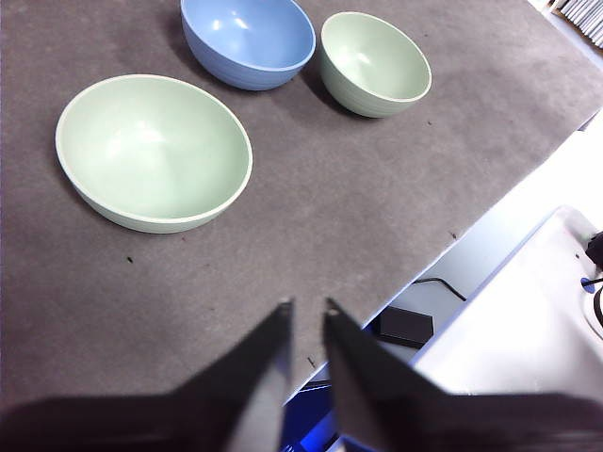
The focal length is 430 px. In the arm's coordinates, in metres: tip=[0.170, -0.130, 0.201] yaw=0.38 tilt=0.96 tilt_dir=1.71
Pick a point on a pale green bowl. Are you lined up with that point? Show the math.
Pale green bowl: at (150, 150)
Spot straight below the gripper: (214, 413)
Error right in the image: about -0.080 m
Error up in the image: about 0.204 m
Image right, in the arm's axes = (cos(yaw), sin(yaw)) = (cos(0.38), sin(0.38)) = (0.929, 0.371)
Image up, in the arm's axes = (-sin(yaw), cos(yaw)) = (-0.371, 0.929)
Move = error right * image right + error up * image up = -0.080 * (0.929, 0.371) + 0.204 * (-0.371, 0.929) = (-0.150, 0.160) m
New position = tip + move = (0.170, -0.130) + (-0.150, 0.160) = (0.020, 0.030) m
Length of the move = sqrt((-0.150)^2 + 0.160^2) = 0.219 m
Lined up (within 0.02 m)? 0.219 >= 0.02, so no
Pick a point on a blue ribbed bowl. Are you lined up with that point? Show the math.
Blue ribbed bowl: at (246, 39)
Spot straight below the gripper: (214, 413)
Error right in the image: about -0.010 m (measured parallel to the ground, though from here the point appears right of the landing spot)
Error up in the image: about 0.395 m
Image right, in the arm's axes = (cos(yaw), sin(yaw)) = (cos(0.38), sin(0.38)) = (0.929, 0.371)
Image up, in the arm's axes = (-sin(yaw), cos(yaw)) = (-0.371, 0.929)
Move = error right * image right + error up * image up = -0.010 * (0.929, 0.371) + 0.395 * (-0.371, 0.929) = (-0.156, 0.363) m
New position = tip + move = (0.170, -0.130) + (-0.156, 0.363) = (0.014, 0.233) m
Length of the move = sqrt((-0.156)^2 + 0.363^2) = 0.395 m
Lined up (within 0.02 m)? 0.395 >= 0.02, so no
